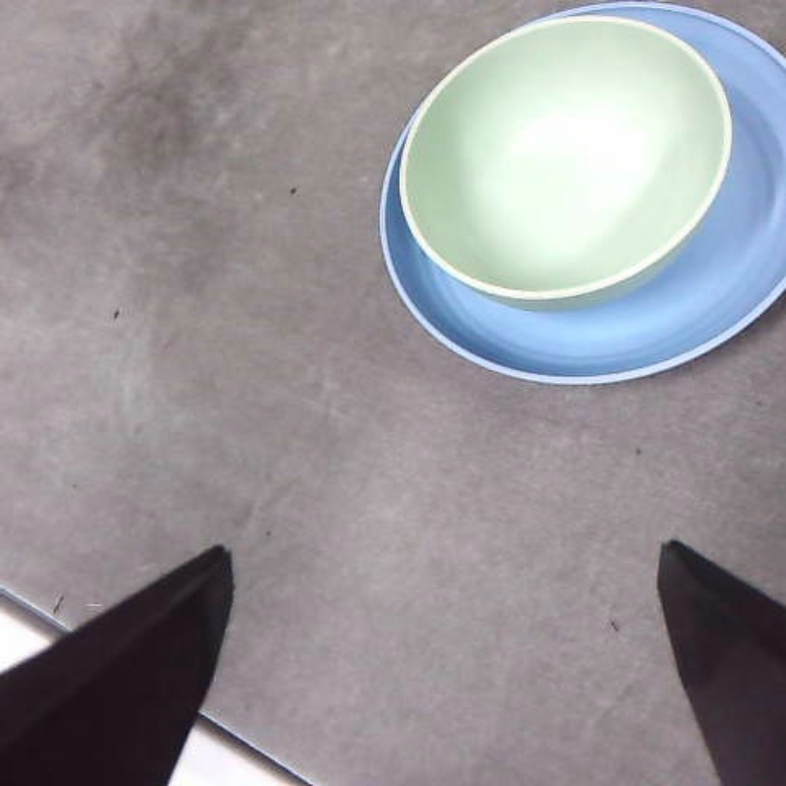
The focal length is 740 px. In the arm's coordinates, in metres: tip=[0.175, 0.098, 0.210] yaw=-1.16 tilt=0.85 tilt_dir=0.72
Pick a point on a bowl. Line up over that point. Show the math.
Bowl: pixel (564, 156)
Spot straight below the gripper: (604, 661)
Error right in the picture ~ 0.003 m
Error up in the picture ~ 0.237 m
Picture right, in the arm's axes = (cos(yaw), sin(yaw)) = (cos(-1.16), sin(-1.16)) = (0.399, -0.917)
Picture up, in the arm's axes = (-sin(yaw), cos(yaw)) = (0.917, 0.399)
Move = error right * picture right + error up * picture up = 0.003 * (0.399, -0.917) + 0.237 * (0.917, 0.399) = (0.219, 0.092) m
Goal = tip + move = (0.175, 0.098) + (0.219, 0.092) = (0.394, 0.190) m
Distance to move = sqrt(0.219**2 + 0.092**2) = 0.238 m
Lined up before the move (within 0.02 m)? 0.238 >= 0.02, so no
